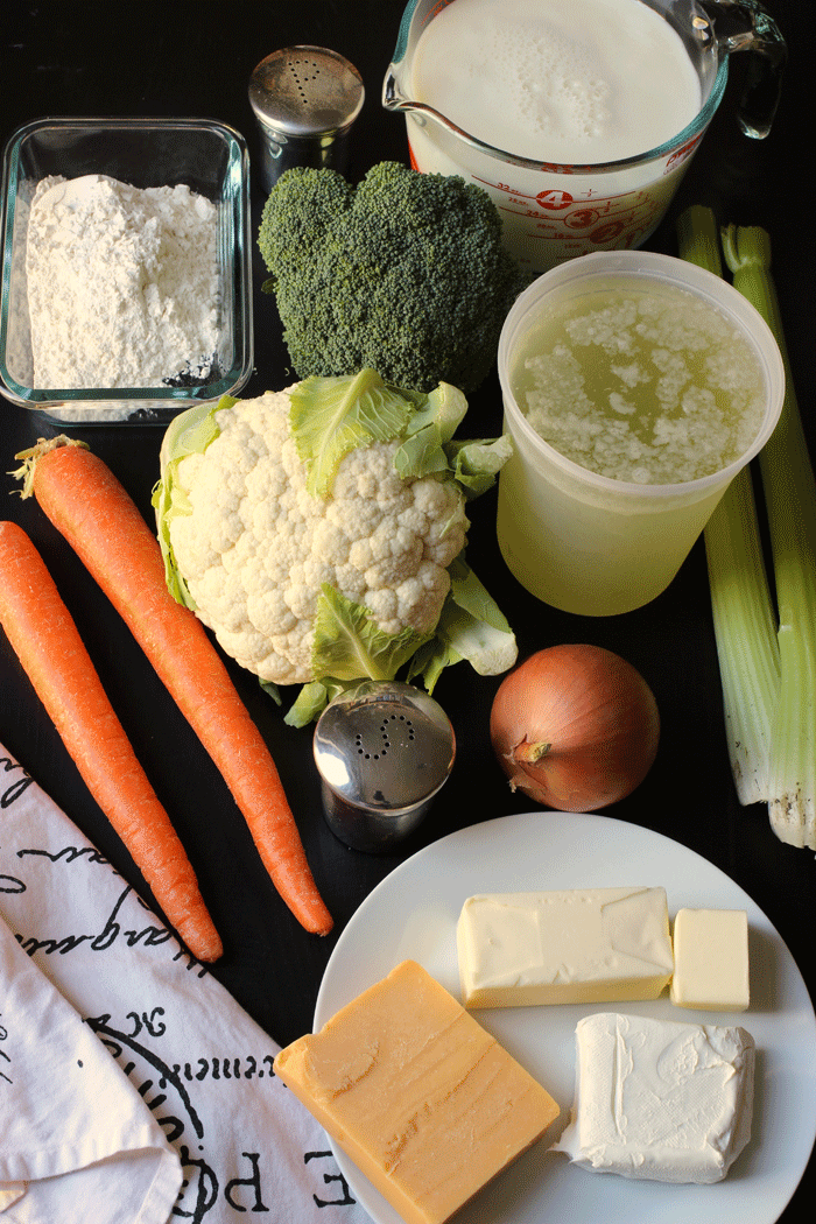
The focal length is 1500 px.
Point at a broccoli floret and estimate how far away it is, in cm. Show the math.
Position in the image: (388, 274)
Edges: (261, 223), (503, 321)
Span in the image = √((503 − 261)² + (321 − 223)²) = 261 px
Actual span ≈ 11.2 cm
Distance = focal length × actual span / span in the image = 1500 × 11.2 / 261 = 64.4 cm
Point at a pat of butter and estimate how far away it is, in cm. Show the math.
Position in the image: (564, 948)
Edges: (459, 955), (669, 940)
Span in the image = √((669 − 459)² + (955 − 940)²) = 211 px
Actual span ≈ 8.2 cm
Distance = focal length × actual span / span in the image = 1500 × 8.2 / 211 = 58.3 cm
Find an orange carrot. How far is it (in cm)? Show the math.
Position in the image: (175, 653)
Edges: (50, 440), (329, 928)
Span in the image = √((329 − 50)² + (928 − 440)²) = 562 px
Actual span ≈ 24.7 cm
Distance = focal length × actual span / span in the image = 1500 × 24.7 / 562 = 65.9 cm
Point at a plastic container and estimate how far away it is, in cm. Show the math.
Position in the image: (592, 508)
Edges: (572, 611), (661, 255)
Span in the image = √((661 − 572)² + (611 − 255)²) = 367 px
Actual span ≈ 15.1 cm
Distance = focal length × actual span / span in the image = 1500 × 15.1 / 367 = 61.7 cm
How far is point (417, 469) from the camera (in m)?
0.609
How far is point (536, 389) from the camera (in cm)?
61.2
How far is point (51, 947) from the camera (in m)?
0.604
